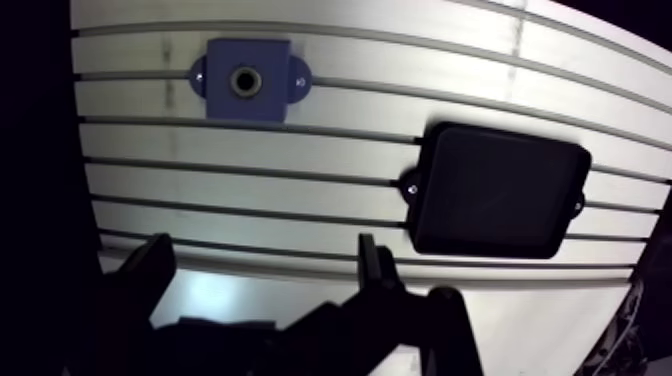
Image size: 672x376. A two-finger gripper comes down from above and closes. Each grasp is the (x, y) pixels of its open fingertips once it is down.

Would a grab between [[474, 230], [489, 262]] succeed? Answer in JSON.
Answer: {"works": false, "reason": "off_balance"}

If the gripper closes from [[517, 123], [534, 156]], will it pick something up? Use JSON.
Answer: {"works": false, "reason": "off_balance"}

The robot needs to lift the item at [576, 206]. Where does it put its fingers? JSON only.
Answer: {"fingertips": [[474, 265], [490, 227]]}

